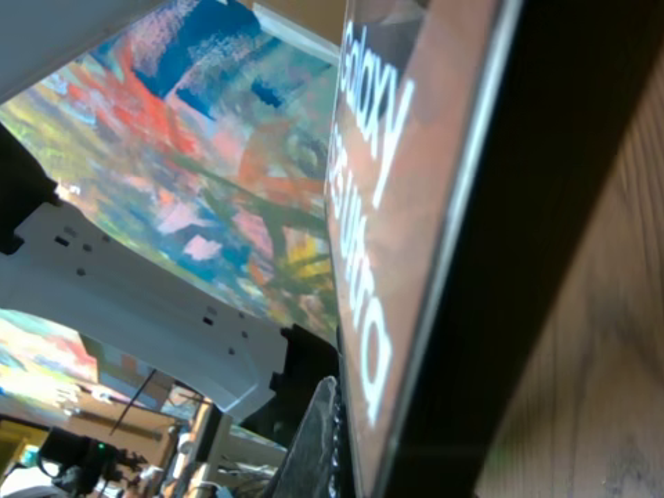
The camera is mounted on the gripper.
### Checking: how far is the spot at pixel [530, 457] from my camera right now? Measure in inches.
11.7 in

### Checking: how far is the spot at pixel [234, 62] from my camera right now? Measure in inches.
32.2 in

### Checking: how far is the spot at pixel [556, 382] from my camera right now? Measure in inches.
11.8 in

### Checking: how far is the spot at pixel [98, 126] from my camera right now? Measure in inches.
40.5 in

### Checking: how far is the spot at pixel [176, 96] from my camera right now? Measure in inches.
35.8 in

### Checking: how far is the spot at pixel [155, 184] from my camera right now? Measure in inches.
45.4 in

